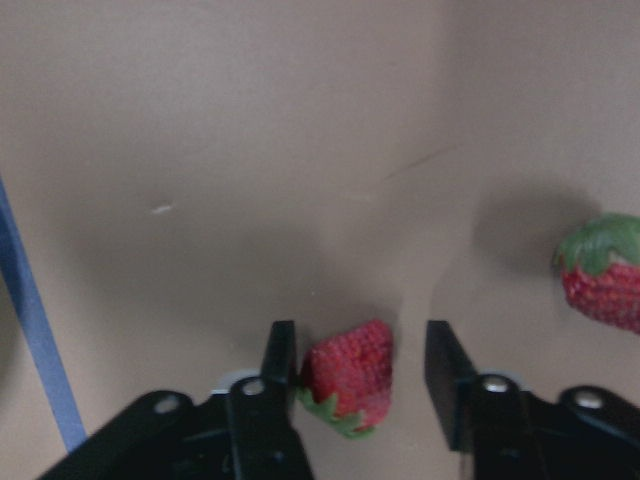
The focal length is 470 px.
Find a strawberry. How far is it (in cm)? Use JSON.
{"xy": [345, 375], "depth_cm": 13.8}
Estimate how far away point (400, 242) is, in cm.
14.7
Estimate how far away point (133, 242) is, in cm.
14.5
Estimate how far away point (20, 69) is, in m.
0.124
